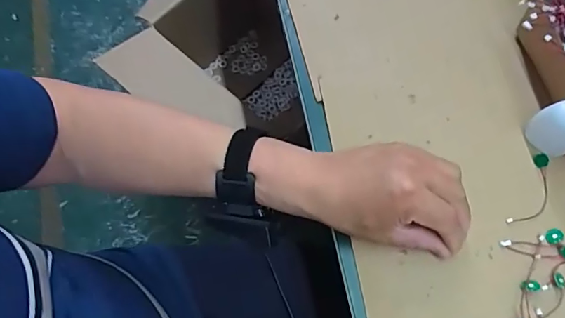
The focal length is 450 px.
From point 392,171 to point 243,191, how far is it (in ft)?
0.430

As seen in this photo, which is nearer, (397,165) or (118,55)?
(397,165)

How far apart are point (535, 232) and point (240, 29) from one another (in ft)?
3.785

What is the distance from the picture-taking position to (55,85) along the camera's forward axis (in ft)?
1.312

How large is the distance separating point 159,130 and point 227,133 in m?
0.058

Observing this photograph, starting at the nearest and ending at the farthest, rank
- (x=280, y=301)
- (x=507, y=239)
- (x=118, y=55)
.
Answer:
(x=507, y=239) → (x=280, y=301) → (x=118, y=55)

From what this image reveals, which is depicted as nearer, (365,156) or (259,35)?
(365,156)

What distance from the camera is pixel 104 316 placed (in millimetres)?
374

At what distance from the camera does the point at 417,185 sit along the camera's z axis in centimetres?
34.5

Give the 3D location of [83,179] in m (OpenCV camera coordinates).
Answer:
(-0.176, 0.019, 0.416)

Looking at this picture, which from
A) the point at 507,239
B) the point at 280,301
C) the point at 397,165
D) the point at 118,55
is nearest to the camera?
the point at 397,165

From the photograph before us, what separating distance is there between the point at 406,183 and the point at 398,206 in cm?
1.9

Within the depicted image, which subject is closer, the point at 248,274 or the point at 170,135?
the point at 170,135

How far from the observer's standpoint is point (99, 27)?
56.16 inches

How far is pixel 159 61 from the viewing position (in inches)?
41.85

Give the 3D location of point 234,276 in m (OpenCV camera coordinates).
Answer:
(-0.060, 0.149, 0.560)

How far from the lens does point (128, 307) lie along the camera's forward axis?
0.398 meters

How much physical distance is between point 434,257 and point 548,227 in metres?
0.112

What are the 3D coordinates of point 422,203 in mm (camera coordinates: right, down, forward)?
(111, 35, 343)

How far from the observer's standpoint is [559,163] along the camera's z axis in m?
0.410

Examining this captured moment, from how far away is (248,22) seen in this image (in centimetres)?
136.7

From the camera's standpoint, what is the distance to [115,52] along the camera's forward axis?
1.056 metres

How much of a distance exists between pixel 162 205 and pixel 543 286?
999 mm
